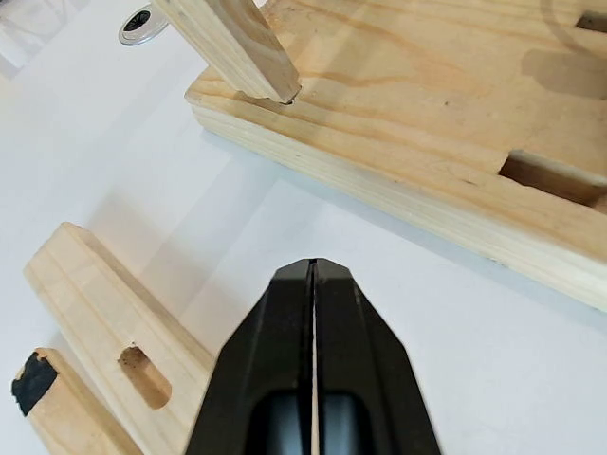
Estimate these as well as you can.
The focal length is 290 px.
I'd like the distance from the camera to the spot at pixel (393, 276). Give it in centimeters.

The depth is 13.4 cm.

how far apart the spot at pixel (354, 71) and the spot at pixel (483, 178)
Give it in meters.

The distance is about 0.087 m.

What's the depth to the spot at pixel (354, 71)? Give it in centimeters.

The spot at pixel (354, 71) sits about 14.9 cm away.

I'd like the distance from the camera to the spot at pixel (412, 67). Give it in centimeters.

14.0 cm, roughly.

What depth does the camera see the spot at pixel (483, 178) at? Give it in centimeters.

It's about 11.2 cm away.

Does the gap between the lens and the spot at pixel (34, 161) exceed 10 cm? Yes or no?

Yes.

